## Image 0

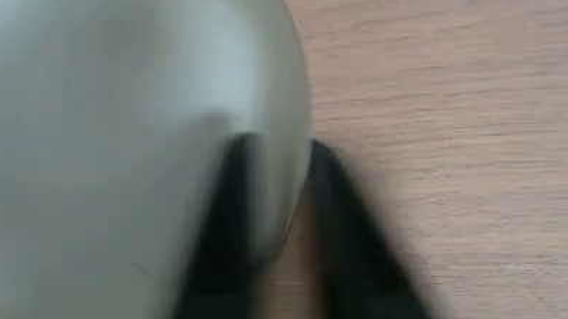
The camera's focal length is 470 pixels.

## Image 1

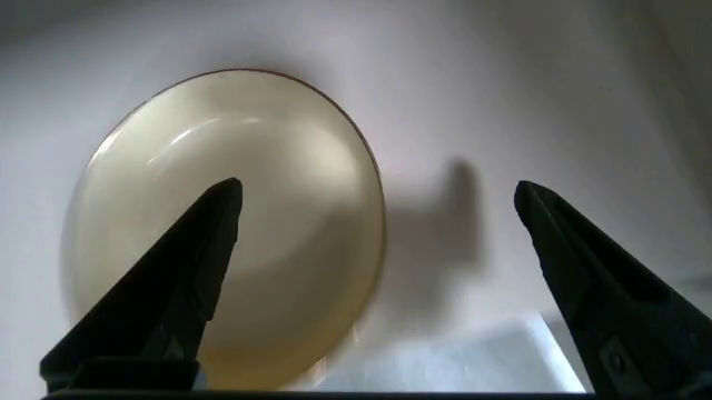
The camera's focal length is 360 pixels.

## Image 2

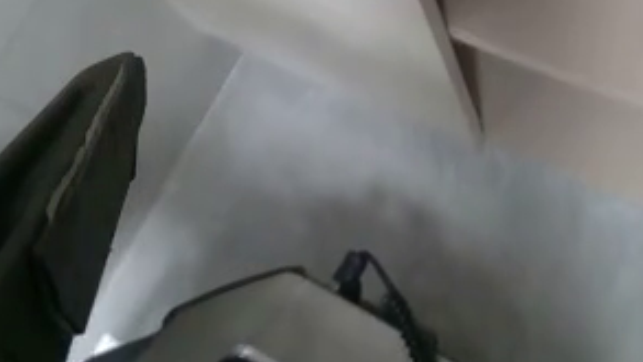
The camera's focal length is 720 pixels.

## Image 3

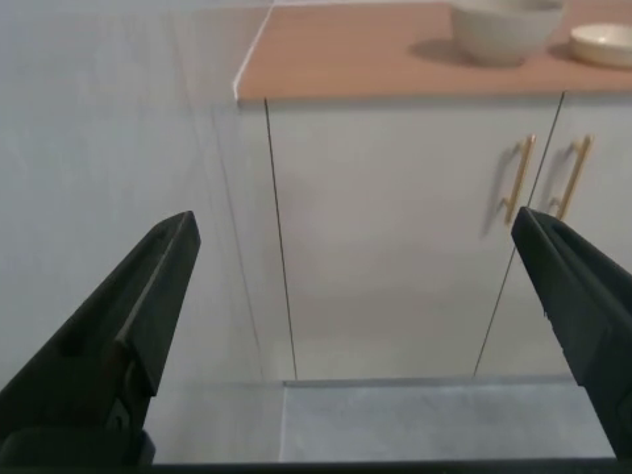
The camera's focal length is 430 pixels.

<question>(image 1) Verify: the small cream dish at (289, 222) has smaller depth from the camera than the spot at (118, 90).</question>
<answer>Yep.</answer>
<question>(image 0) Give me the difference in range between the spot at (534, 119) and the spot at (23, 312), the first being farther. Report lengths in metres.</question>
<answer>0.021</answer>
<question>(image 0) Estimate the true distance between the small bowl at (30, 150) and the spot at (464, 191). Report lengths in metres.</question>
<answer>0.139</answer>
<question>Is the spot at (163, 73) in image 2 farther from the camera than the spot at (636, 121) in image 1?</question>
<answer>Yep.</answer>
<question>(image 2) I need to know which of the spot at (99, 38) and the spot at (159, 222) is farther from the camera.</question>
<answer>spot at (159, 222)</answer>
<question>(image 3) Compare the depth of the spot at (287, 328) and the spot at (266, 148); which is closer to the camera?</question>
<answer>spot at (266, 148)</answer>
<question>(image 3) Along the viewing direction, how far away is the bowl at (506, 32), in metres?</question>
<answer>0.503</answer>
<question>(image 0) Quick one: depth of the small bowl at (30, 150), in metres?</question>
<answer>0.149</answer>
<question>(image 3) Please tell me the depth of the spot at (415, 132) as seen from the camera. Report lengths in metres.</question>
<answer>0.545</answer>
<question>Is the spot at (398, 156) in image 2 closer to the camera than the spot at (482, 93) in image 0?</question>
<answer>Nope.</answer>
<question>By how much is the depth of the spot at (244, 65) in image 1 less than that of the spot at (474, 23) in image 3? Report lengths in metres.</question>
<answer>0.310</answer>
